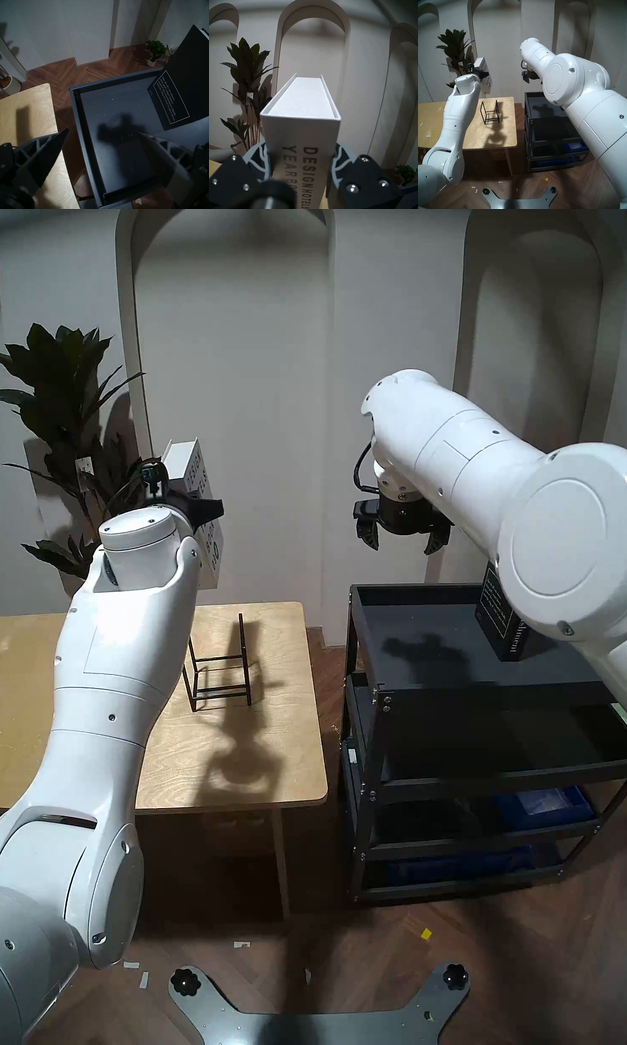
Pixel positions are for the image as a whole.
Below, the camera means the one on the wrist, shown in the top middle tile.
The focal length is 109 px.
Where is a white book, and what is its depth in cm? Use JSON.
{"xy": [300, 120], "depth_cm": 7.4}
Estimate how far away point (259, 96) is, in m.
1.210
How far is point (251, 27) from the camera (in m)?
1.116
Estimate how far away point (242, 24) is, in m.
1.111
